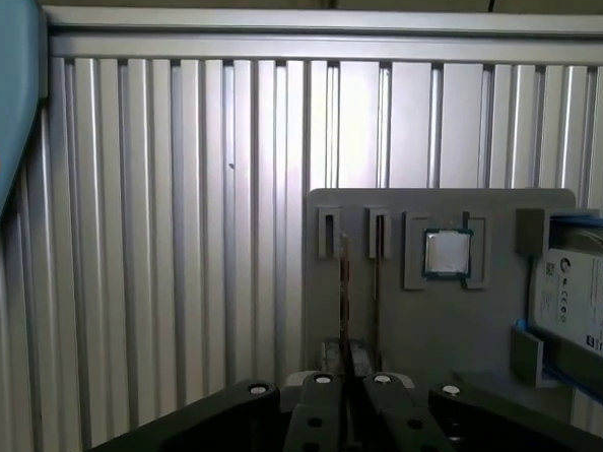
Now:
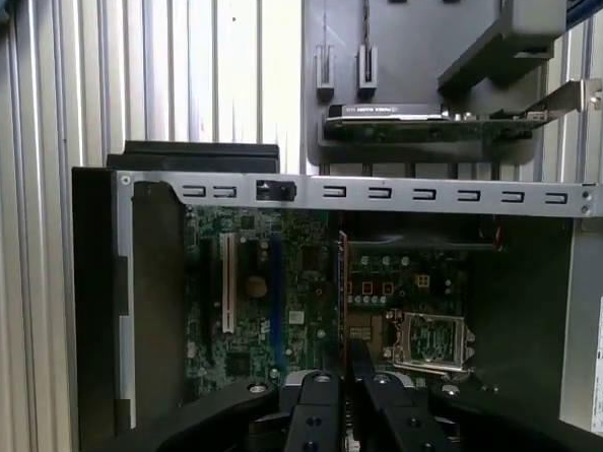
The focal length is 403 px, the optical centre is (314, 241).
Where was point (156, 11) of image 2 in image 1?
[139, 292]
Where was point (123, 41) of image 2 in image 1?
[102, 321]
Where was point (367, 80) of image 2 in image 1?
hidden
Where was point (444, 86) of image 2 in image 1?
hidden
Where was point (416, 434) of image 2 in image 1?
on the gripper
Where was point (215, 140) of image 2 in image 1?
hidden
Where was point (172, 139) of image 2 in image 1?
hidden
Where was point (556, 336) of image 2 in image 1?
out of view
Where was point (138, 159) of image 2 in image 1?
out of view
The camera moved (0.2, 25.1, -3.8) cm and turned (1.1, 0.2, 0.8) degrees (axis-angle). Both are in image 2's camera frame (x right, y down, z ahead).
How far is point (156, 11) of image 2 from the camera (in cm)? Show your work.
Match in image 1: (139, 292)
Lens distortion: small
Corrected for the turn = (139, 292) rotated by (-1.1, -0.2, -0.8) degrees = (138, 302)
Disparity in y = 302 - 11 = 291 px
Pixels from centre = 302 - 241 = 61 px
Depth = (focal length × move down - pixels from centre × move ahead) / disparity = (403 × 25.1 - 61 × (-3.8)) / 291 = (10115.3 - (-231.8)) / 291 = 10347.1 / 291 = 35.6 cm
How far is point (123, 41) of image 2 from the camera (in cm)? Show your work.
Match in image 1: (102, 321)
Lens distortion: small
Corrected for the turn = (102, 321) rotated by (-1.1, -0.2, -0.8) degrees = (101, 332)
Disparity in y = 332 - 41 = 291 px
Pixels from centre = 332 - 241 = 91 px
Depth = (focal length × move down - pixels from centre × move ahead) / disparity = (403 × 25.1 - 91 × (-3.8)) / 291 = (10115.3 - (-345.8)) / 291 = 10461.1 / 291 = 35.9 cm
